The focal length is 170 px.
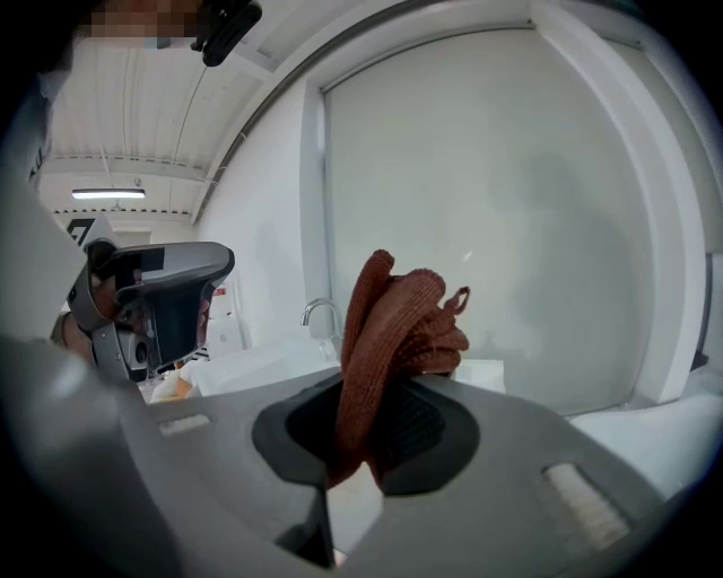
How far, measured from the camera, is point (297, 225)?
796 millimetres

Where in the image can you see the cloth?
(394, 326)

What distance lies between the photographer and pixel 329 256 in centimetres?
90.8

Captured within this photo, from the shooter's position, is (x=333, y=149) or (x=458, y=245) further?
(x=333, y=149)

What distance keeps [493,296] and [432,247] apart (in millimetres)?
289

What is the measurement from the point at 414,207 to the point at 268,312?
1045mm

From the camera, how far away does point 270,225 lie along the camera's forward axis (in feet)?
3.105

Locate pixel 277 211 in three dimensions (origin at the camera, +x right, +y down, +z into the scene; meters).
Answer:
(-0.510, -0.435, 0.898)

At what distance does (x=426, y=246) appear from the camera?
2.093 ft

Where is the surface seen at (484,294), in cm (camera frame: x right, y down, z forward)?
(43.2, 3.2, 53.6)

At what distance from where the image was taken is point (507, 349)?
492 mm

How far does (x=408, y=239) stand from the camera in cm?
67.3

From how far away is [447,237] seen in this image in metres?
0.591

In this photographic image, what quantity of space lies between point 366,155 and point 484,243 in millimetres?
695

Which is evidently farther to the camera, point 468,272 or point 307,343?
point 307,343

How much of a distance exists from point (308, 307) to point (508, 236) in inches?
28.34

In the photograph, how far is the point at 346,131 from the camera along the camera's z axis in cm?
79.9

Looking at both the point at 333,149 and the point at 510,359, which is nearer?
the point at 510,359
